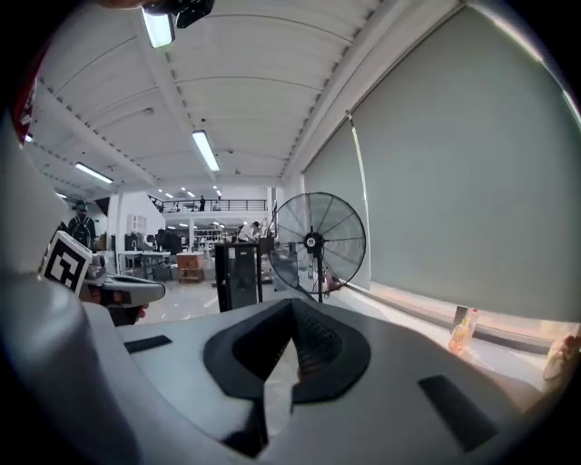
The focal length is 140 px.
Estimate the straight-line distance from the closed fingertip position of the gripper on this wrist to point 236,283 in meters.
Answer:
1.466

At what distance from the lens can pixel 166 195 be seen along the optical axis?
13.017 feet

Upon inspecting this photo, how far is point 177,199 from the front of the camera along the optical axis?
4.191m

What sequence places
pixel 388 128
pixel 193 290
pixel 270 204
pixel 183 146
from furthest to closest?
1. pixel 270 204
2. pixel 193 290
3. pixel 183 146
4. pixel 388 128

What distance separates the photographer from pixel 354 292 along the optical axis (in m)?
1.504

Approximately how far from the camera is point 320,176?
2.228 m

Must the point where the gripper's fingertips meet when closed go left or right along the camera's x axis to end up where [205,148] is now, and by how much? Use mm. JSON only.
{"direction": "left", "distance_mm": 1396}

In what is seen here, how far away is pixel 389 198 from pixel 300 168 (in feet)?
7.495

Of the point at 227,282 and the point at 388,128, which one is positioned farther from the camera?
the point at 227,282

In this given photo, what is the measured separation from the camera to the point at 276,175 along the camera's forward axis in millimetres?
3832

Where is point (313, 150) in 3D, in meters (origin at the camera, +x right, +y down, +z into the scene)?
(0.366, -1.406, 2.194)

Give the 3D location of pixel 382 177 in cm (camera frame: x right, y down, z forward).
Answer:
(80.3, -47.3, 105.6)

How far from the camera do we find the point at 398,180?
2.981ft

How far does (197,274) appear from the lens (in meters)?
3.141

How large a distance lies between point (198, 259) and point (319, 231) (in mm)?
3407

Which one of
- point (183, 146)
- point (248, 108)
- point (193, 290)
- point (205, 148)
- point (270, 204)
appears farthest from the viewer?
point (270, 204)

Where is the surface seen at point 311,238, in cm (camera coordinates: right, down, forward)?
(14.2, 5.9, 101.4)

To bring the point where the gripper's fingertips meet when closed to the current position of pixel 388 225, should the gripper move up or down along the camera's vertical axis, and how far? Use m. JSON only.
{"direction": "up", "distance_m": 0.094}

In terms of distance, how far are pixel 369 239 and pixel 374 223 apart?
161mm

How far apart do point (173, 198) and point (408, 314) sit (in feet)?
21.764

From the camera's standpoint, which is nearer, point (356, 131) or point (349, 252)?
point (349, 252)

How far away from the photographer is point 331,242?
101.3cm

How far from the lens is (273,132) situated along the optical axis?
2074 mm

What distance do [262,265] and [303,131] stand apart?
3026 mm

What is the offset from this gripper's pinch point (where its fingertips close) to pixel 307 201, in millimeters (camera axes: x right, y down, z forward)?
(121, -284, 954)

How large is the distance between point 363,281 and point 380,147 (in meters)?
1.346

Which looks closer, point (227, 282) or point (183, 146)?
point (227, 282)
